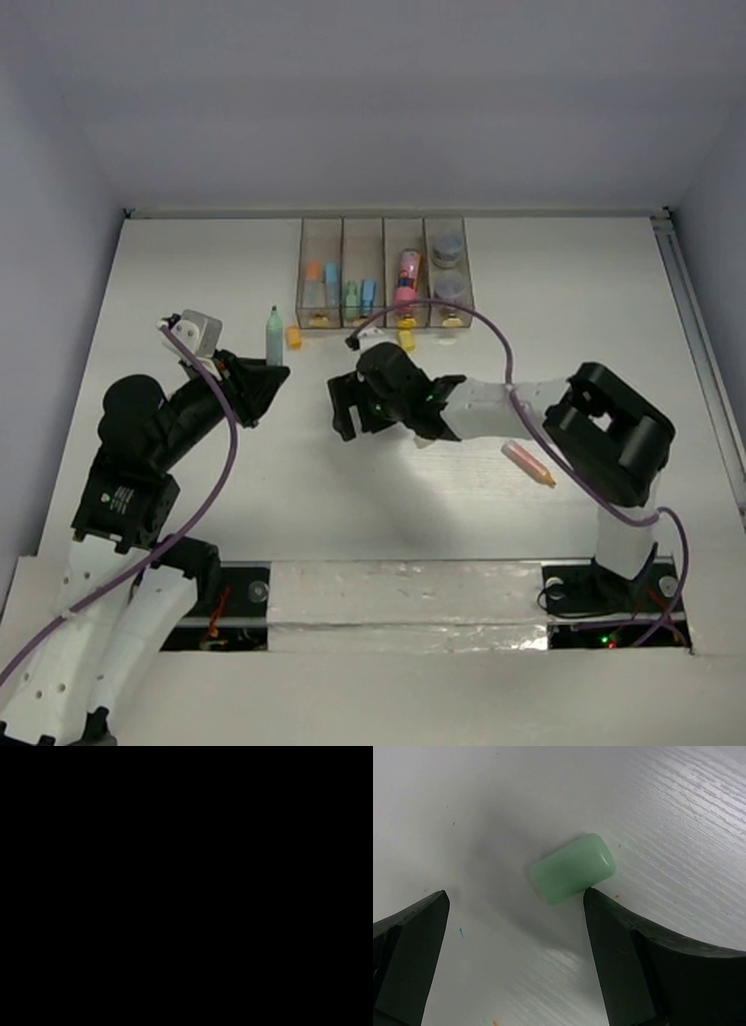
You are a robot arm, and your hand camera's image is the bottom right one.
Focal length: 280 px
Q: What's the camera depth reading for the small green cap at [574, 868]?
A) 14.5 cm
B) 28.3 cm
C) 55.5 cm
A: A
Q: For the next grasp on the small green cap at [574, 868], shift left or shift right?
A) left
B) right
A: B
